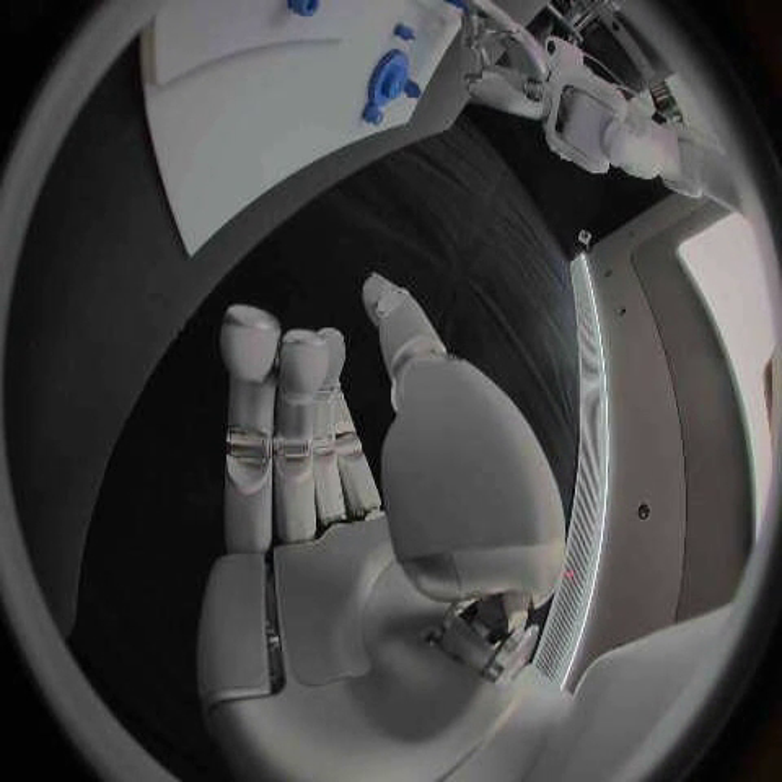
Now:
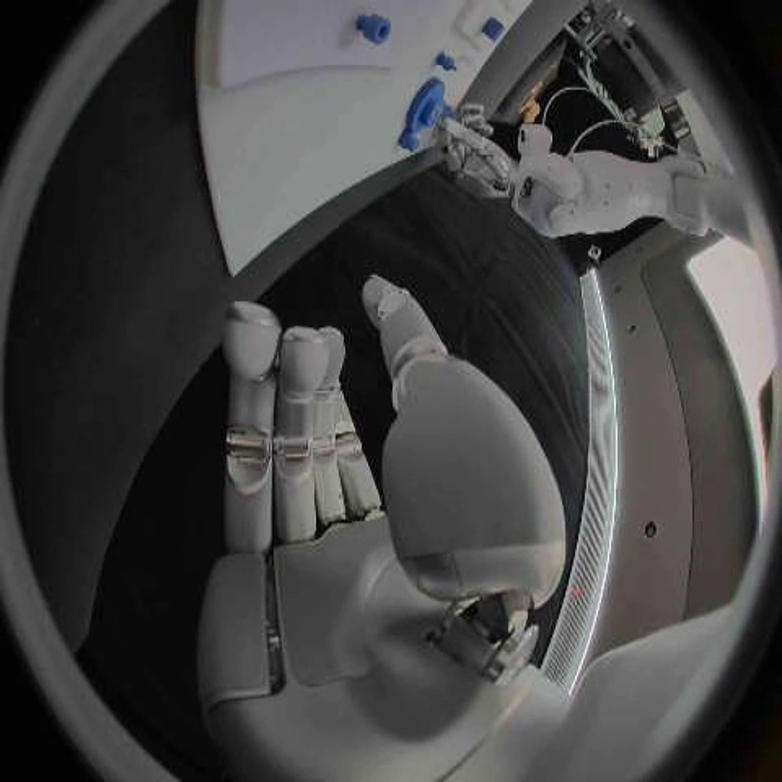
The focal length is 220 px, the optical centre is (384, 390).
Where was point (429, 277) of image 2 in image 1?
[412, 260]
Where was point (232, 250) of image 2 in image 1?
[188, 233]
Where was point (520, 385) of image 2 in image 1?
[508, 367]
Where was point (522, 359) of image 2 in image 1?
[509, 341]
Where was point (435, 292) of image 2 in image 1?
[419, 275]
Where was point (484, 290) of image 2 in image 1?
[470, 273]
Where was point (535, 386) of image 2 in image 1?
[523, 369]
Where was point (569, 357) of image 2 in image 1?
[558, 340]
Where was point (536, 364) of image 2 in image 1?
[525, 346]
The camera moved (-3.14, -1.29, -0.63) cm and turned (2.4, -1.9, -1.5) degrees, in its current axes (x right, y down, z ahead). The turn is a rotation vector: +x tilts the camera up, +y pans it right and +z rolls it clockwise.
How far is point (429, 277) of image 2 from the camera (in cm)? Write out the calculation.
Match in image 1: (412, 260)
Lens distortion: too large to triangulate
Estimated depth ≈ 85.1 cm
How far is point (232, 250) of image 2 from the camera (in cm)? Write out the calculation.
Match in image 1: (188, 233)
Lens distortion: too large to triangulate
Estimated depth ≈ 12.1 cm
